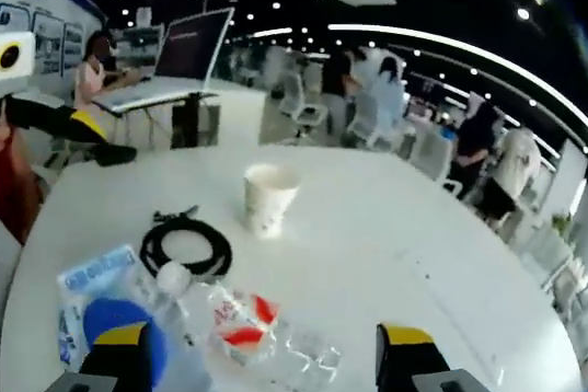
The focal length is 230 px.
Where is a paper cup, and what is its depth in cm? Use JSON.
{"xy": [268, 197], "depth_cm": 27.2}
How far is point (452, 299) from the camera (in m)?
0.261
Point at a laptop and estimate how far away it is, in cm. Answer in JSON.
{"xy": [186, 49], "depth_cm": 50.1}
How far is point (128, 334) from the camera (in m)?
0.086
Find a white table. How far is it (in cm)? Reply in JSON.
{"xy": [454, 285], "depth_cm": 28.7}
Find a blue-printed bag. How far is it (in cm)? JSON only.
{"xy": [99, 296], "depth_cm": 18.6}
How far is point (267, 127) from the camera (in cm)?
275.1
